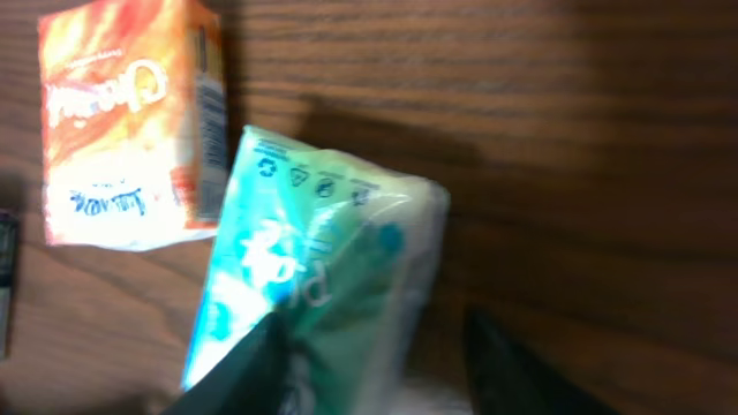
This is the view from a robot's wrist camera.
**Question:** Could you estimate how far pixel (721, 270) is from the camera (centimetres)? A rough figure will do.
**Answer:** I'd say 8 cm.

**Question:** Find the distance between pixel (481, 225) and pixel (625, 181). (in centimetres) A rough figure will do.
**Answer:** Straight line: 4 cm.

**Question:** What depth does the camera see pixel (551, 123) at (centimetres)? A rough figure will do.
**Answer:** Maybe 10 cm.

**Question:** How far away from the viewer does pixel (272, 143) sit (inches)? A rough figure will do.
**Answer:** 3 in, roughly.

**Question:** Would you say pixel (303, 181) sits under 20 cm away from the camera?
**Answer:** Yep.

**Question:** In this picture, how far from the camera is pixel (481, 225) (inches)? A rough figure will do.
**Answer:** Estimated at 4 in.

